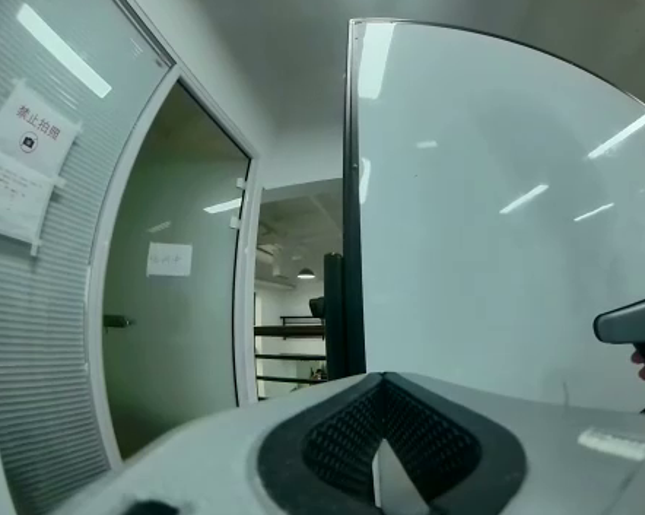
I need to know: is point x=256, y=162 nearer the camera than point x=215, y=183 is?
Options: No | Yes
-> No
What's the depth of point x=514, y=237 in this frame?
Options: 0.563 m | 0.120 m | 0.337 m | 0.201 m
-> 0.201 m
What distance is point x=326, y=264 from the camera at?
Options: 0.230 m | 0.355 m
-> 0.230 m
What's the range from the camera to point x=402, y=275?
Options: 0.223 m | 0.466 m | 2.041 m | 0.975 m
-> 0.223 m
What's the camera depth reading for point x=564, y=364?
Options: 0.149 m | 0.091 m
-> 0.149 m
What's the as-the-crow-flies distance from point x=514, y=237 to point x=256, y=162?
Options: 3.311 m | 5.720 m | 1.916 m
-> 1.916 m
